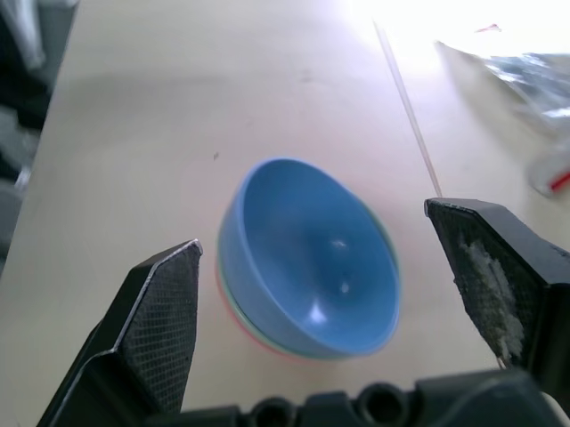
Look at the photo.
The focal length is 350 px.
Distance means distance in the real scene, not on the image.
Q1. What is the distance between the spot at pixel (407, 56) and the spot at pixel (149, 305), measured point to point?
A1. Estimated: 48.2 centimetres.

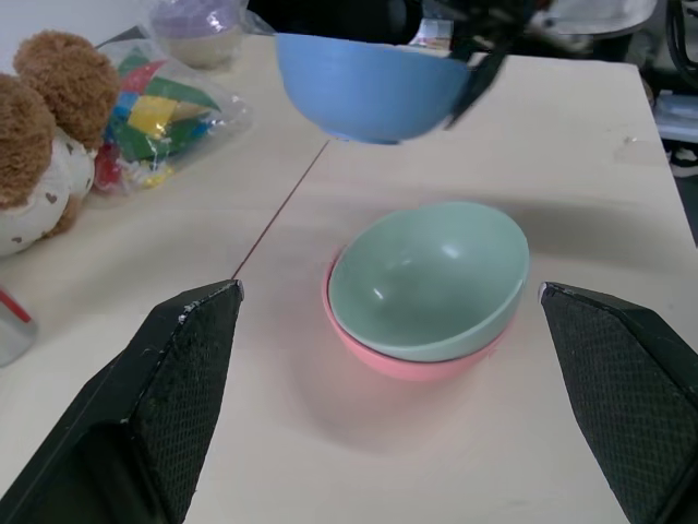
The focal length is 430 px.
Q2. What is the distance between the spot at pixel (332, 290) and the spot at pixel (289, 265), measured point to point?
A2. Estimated: 9.8 centimetres.

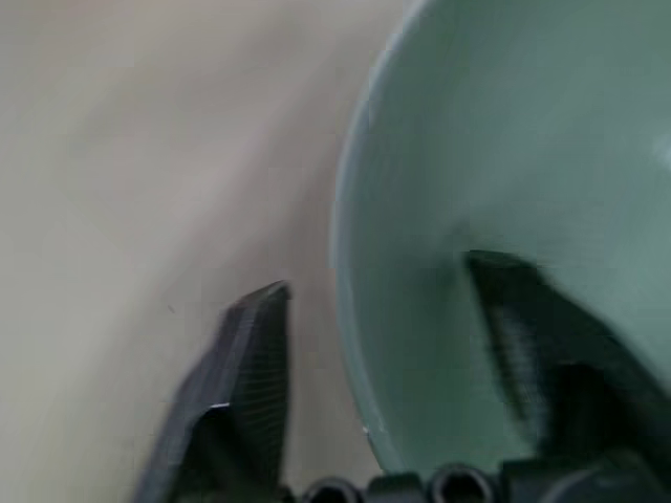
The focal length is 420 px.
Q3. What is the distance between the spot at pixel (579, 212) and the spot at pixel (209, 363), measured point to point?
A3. Estimated: 9.5 centimetres.

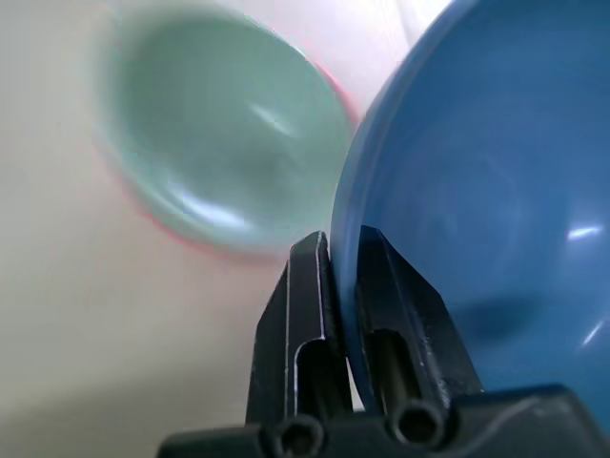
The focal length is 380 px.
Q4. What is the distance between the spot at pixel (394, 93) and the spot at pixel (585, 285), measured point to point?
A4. Estimated: 13.6 centimetres.

